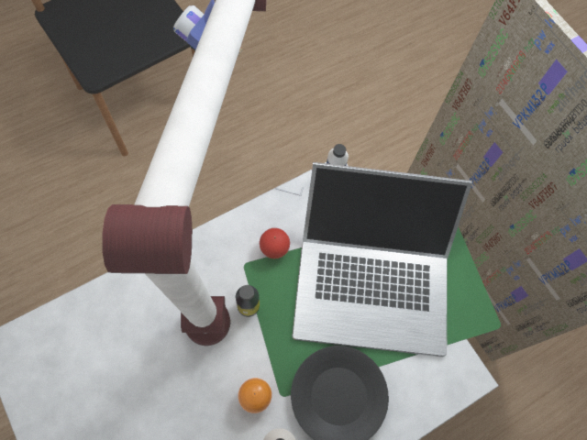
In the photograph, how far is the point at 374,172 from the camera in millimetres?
1217

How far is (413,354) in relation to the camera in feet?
4.136

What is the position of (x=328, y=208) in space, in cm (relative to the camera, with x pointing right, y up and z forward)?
(8.0, 2.6, 127.7)

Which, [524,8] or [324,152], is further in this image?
[324,152]

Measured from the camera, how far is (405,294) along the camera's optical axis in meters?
1.299

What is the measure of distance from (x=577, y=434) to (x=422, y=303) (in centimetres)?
111.2

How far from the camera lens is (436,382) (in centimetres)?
124.0

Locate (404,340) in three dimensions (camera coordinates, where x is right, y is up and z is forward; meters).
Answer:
(0.247, -0.270, 1.259)

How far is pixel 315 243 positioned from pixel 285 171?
99.1 centimetres

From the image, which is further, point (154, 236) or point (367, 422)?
point (367, 422)

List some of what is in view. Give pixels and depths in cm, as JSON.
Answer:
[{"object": "bottle", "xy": [248, 301], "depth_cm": 118.0}, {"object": "laptop", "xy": [377, 258], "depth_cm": 132.9}, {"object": "plate", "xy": [339, 395], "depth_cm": 121.6}]

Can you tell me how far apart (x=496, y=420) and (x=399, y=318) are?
3.148ft

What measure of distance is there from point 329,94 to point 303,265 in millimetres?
1306

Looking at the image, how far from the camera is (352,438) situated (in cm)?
117.4

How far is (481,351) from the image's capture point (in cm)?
205.3

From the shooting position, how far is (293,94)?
243.3 centimetres

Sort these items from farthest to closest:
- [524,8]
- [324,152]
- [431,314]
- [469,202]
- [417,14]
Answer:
1. [417,14]
2. [324,152]
3. [469,202]
4. [431,314]
5. [524,8]

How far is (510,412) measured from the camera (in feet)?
6.487
